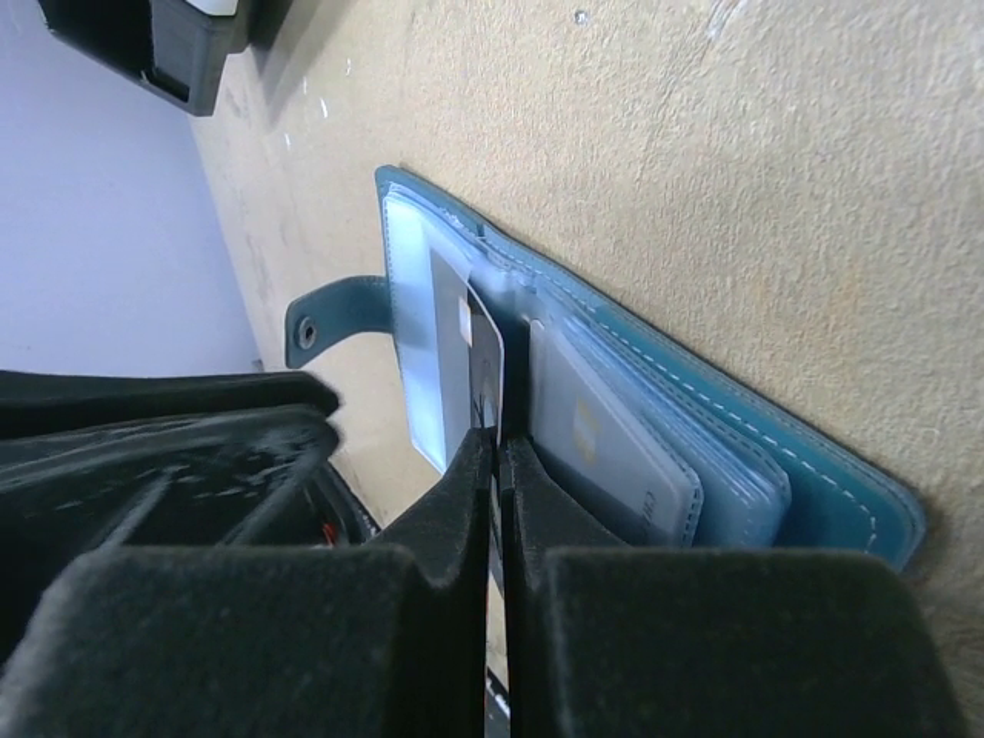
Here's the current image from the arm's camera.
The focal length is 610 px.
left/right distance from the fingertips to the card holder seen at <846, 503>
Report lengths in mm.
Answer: right by 44 mm
